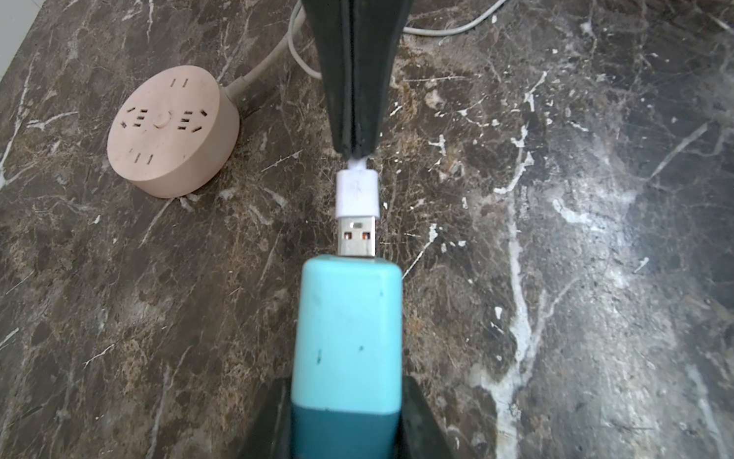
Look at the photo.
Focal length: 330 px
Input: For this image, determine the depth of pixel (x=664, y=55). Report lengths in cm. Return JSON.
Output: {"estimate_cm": 21.2}
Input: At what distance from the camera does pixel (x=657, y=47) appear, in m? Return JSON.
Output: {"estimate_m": 0.214}
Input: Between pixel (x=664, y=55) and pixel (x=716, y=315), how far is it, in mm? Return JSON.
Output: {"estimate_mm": 146}
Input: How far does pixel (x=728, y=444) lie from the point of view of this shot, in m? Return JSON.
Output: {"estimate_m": 0.154}
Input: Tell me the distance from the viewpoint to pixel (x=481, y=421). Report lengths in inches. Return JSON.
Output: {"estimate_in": 6.7}
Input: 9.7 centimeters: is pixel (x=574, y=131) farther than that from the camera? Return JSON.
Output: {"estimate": true}
